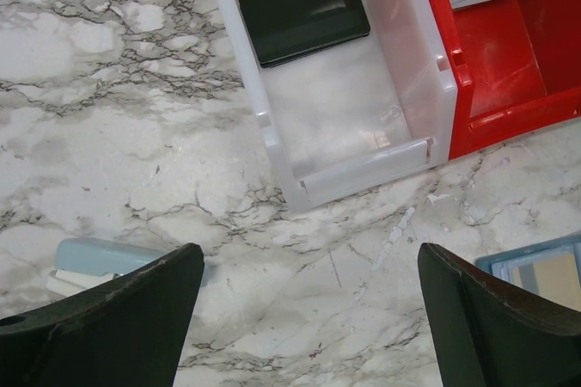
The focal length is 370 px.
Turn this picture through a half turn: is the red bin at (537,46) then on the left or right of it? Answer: Left.
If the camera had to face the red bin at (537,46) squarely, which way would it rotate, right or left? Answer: Right.
